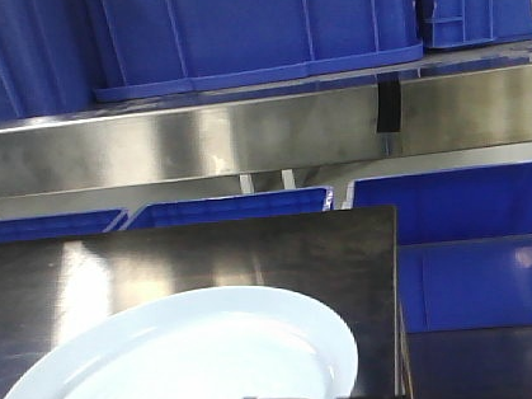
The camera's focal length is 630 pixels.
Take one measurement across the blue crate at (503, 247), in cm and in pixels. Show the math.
Actual size ≈ 31.0 cm
Opposite edges: (496, 165), (510, 325)
Apparent size = √((510 − 496)² + (325 − 165)²) = 161 px
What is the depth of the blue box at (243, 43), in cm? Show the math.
Actual size ≈ 32.4 cm
Opposite edges: (98, 43), (419, 43)
Apparent size = 419 − 98 = 321 px
Depth = focal length × actual size ÷ apparent size = 630 × 32.4 ÷ 321 = 63.6 cm
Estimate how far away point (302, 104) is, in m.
0.511
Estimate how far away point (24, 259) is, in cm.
58.8
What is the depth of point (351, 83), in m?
0.519
